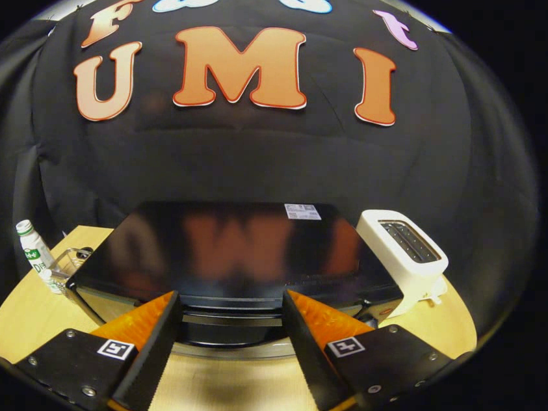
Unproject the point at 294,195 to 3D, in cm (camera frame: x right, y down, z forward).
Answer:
(6.0, -3.4, 62.8)

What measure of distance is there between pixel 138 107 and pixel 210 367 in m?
0.71

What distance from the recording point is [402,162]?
0.61m

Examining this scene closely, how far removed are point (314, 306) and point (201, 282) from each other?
0.303 ft

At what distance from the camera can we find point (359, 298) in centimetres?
15.2

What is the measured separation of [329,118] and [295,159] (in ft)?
0.55

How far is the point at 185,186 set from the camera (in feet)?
1.93

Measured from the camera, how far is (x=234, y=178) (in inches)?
23.20

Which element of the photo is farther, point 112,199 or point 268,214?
point 112,199

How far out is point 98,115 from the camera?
441 millimetres

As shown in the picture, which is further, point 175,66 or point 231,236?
point 175,66

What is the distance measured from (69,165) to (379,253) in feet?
3.19

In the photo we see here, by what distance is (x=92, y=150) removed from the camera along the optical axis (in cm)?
49.3

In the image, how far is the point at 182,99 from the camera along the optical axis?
463 mm

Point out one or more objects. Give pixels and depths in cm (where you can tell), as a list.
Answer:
- wooden table (21, 313)
- white slot toaster (405, 254): 27.0 cm
- black toaster oven (233, 248): 20.4 cm
- green label (34, 247)
- small clear container (70, 262)

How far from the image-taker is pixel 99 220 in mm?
618

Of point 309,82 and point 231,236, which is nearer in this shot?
point 231,236

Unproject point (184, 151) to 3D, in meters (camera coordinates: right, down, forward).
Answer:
(-0.244, -0.175, 0.539)
